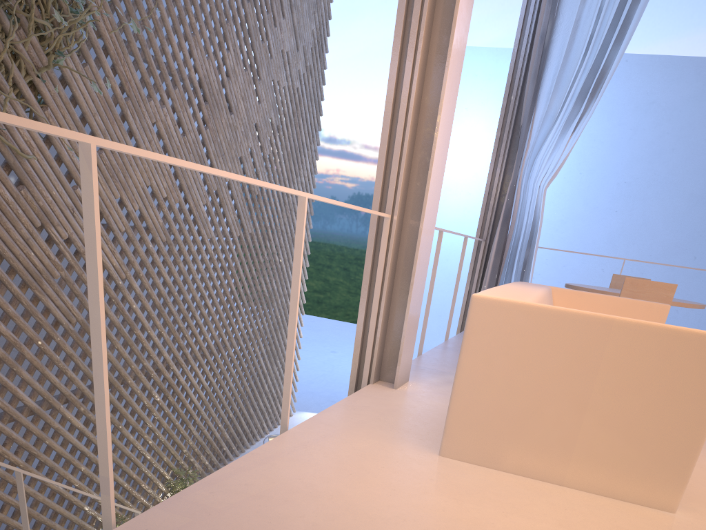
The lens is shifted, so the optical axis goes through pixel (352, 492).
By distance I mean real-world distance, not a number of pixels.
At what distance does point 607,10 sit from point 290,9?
92.8 inches

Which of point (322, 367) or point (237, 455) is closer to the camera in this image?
point (237, 455)

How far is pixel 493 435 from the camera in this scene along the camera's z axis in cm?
122

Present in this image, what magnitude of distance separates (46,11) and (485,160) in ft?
25.6

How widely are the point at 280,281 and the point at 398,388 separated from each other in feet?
12.1

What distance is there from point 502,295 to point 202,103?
9.49ft

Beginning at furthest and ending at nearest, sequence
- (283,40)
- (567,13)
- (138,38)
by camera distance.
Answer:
(283,40) → (567,13) → (138,38)

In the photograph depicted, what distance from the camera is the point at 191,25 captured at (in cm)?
294

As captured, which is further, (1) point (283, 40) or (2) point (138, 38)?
(1) point (283, 40)

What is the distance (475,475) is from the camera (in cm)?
120

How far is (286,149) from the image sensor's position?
4425mm

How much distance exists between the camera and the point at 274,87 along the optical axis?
157 inches

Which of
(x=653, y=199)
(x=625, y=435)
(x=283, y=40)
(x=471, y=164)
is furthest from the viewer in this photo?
(x=471, y=164)

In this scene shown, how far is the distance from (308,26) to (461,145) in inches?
196

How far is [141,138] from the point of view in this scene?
275 cm

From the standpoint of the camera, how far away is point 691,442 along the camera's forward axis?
1088 mm

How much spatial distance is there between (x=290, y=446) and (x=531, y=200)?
266 centimetres

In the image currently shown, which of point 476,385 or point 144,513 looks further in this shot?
point 476,385

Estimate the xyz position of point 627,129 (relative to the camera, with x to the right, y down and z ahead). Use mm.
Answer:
(3764, -4981, 7772)

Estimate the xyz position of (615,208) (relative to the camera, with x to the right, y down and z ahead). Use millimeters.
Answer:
(3760, -4084, 8130)

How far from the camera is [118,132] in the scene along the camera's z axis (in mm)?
2566

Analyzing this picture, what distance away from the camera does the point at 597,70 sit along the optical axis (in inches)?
110

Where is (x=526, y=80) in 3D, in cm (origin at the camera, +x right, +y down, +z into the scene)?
(90, -215, 296)
